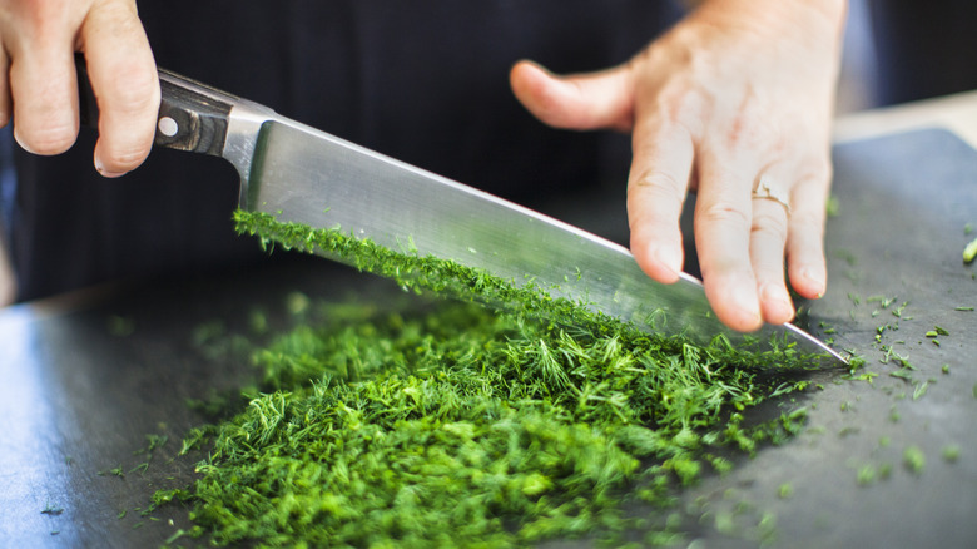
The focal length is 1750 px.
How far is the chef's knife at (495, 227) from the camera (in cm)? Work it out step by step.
Edge pixels: (163, 97), (847, 362)
Real size across the view ≈ 28.2 cm
Apparent size = √((847 − 163)² + (362 − 97)²) = 734 px
Depth = focal length × real size / apparent size = 1750 × 28.2 / 734 = 67.2 cm
